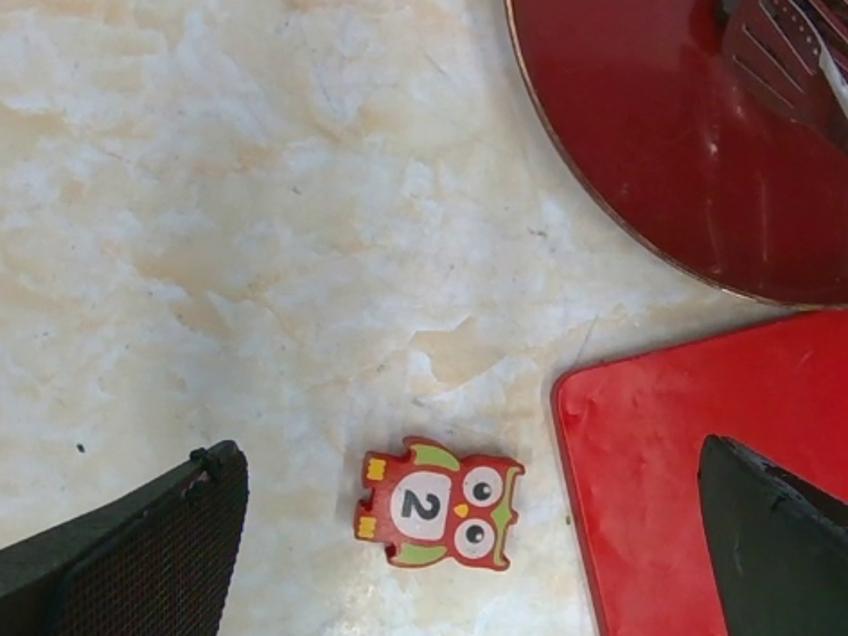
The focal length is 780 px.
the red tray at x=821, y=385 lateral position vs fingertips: 17 cm right.
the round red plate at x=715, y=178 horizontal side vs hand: Right.
